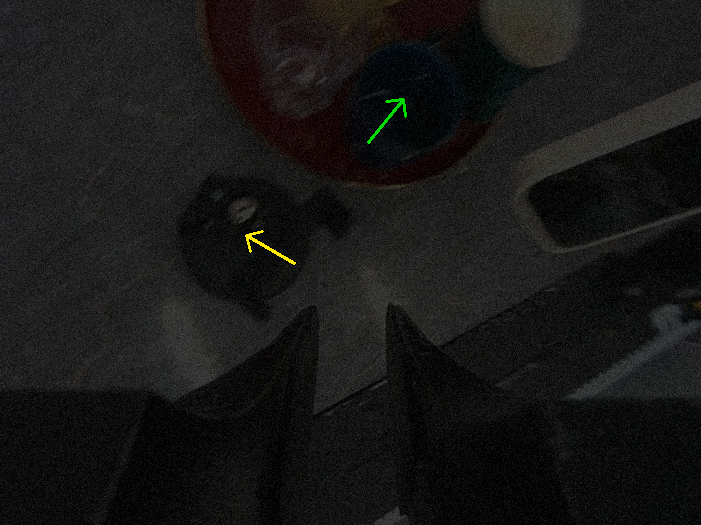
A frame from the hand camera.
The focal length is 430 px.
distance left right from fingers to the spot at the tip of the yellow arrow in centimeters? About 9.3 centimeters left, I think.
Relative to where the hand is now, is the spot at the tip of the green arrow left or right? It's right for the spot at the tip of the green arrow.
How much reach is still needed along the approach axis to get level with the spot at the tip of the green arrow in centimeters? It's 29.6 centimeters.
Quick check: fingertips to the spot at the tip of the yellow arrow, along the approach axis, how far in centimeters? About 17.6 centimeters along the axis.
